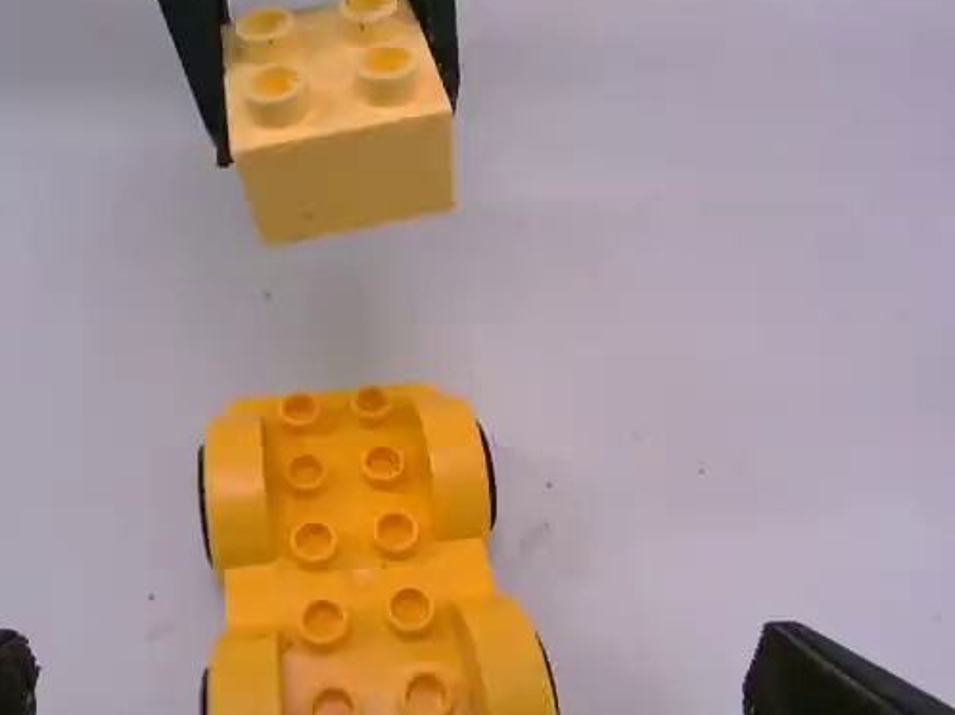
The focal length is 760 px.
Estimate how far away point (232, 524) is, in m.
0.146
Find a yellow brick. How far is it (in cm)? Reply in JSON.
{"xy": [340, 115], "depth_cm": 10.6}
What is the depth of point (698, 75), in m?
0.312
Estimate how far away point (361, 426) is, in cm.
16.7
